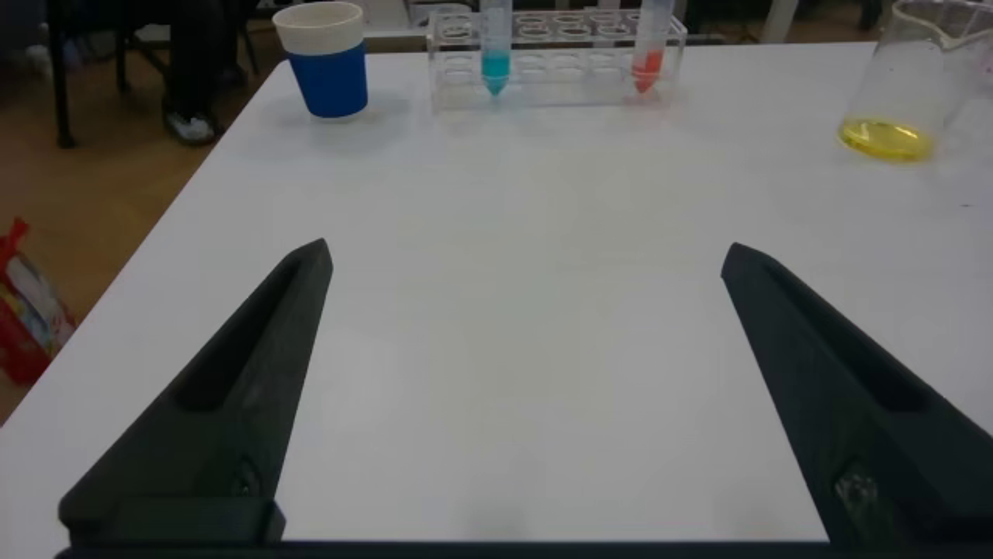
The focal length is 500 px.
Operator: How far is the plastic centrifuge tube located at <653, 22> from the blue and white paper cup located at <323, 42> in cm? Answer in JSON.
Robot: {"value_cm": 29}
